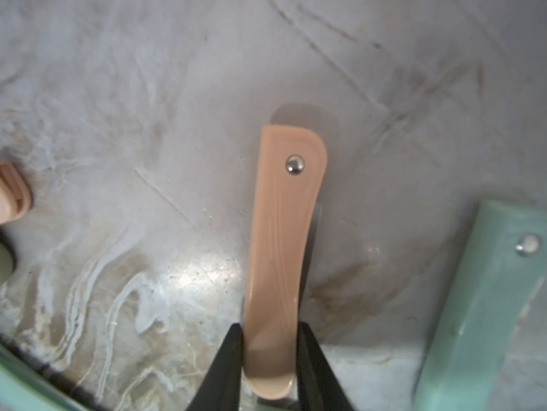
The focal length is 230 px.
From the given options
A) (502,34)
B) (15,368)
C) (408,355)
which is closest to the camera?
(502,34)

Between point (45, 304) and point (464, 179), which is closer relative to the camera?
point (464, 179)

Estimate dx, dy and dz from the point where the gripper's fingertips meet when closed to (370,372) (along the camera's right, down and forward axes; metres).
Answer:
(0.042, 0.015, 0.003)

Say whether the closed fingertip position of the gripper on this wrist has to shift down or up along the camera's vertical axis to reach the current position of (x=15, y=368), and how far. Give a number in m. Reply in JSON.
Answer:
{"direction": "down", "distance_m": 0.027}

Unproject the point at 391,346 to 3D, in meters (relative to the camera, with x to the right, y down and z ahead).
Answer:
(0.047, 0.053, 0.094)

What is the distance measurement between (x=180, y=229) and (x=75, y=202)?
0.05 metres

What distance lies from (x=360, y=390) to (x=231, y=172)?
10.3cm

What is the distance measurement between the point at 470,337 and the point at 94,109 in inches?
6.07

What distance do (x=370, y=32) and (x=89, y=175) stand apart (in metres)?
0.11

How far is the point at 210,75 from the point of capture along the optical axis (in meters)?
0.07

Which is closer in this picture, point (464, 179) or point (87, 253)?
point (464, 179)

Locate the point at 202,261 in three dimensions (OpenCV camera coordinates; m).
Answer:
(-0.029, 0.021, 0.093)

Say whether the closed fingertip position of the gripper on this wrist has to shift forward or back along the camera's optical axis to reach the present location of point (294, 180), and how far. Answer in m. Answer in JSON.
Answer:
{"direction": "back", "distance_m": 0.024}

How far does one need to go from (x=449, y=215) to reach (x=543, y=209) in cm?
2.7

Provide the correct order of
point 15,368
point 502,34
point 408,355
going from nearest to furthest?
point 502,34
point 408,355
point 15,368

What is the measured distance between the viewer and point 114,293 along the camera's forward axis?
0.10m

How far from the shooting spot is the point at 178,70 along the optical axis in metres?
0.07

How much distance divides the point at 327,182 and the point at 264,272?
0.119 feet

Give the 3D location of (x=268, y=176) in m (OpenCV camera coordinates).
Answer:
(-0.002, -0.008, 0.072)

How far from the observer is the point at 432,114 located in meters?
0.07

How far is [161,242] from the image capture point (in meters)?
0.09

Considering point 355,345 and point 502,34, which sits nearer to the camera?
point 502,34

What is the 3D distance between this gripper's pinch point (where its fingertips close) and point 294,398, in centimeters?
3.5

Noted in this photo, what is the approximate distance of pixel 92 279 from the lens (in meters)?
0.10

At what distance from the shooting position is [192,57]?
0.07 metres

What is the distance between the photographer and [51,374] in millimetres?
121

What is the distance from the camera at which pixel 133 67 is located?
7.7 cm
